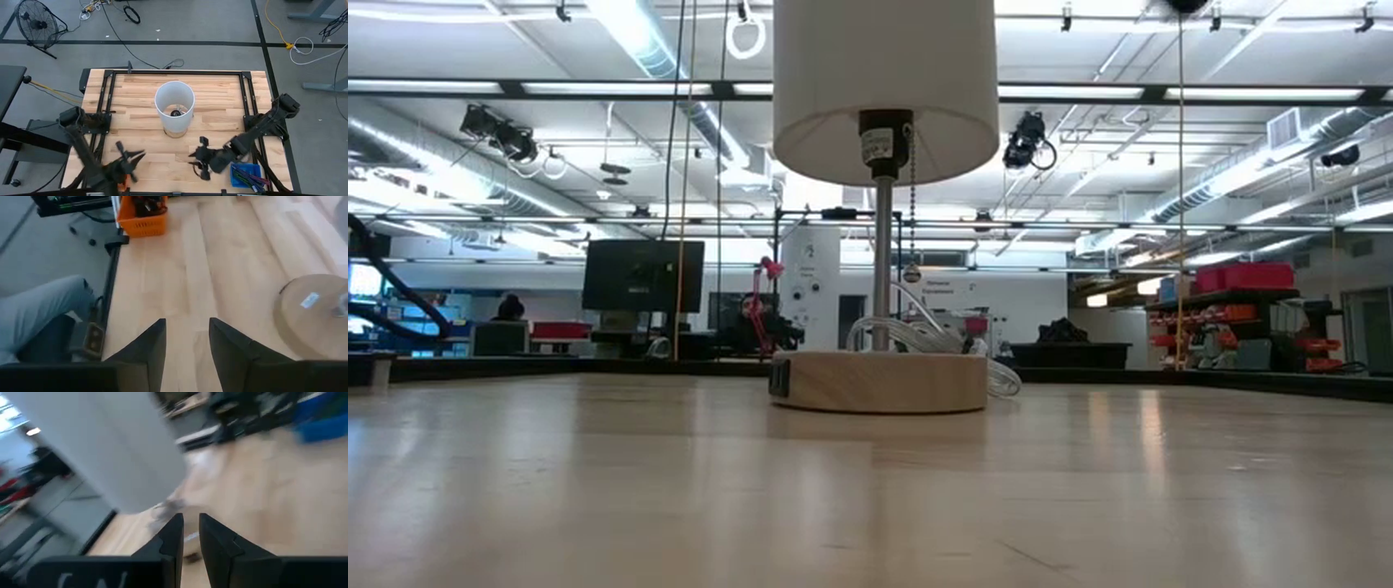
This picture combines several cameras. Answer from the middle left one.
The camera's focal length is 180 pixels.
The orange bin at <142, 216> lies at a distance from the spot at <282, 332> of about fourteen inches.
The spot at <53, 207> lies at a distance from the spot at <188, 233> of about seventeen inches.
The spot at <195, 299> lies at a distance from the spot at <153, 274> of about four inches.
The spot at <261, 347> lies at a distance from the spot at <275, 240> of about fifteen inches.
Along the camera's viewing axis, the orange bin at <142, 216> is sixteen inches out.
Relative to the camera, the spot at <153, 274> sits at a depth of fourteen inches.
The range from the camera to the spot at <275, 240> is fifteen inches.
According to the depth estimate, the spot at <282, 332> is ten inches from the camera.
